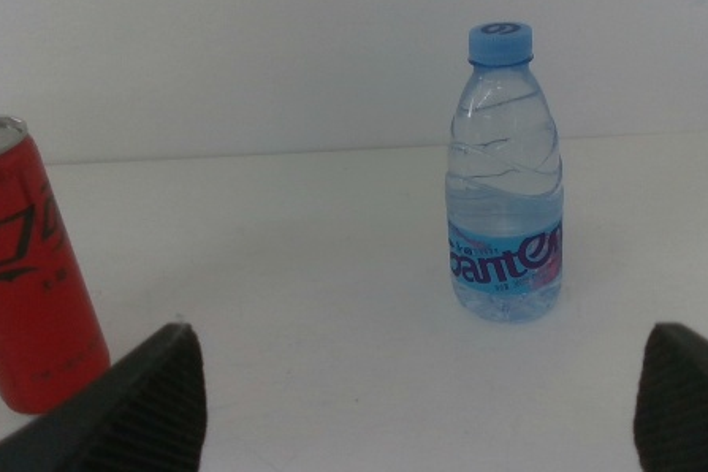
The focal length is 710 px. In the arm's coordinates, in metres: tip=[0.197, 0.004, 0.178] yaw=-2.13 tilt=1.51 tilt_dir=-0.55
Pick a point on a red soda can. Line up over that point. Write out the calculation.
Red soda can: pixel (5, 265)
Going straight down, the gripper lands: below the picture
Error right in the picture: about -0.186 m
Error up in the picture: about 0.188 m
Picture right, in the arm's axes = (cos(yaw), sin(yaw)) = (cos(-2.13), sin(-2.13)) = (-0.531, -0.848)
Picture up, in the arm's axes = (-sin(yaw), cos(yaw)) = (0.848, -0.531)
Move = error right * picture right + error up * picture up = -0.186 * (-0.531, -0.848) + 0.188 * (0.848, -0.531) = (0.258, 0.058) m
Goal = tip + move = (0.197, 0.004) + (0.258, 0.058) = (0.455, 0.062) m
Distance to move = sqrt(0.258^2 + 0.058^2) = 0.264 m
Lined up to begin with (within 0.02 m)? 0.264 >= 0.02, so no
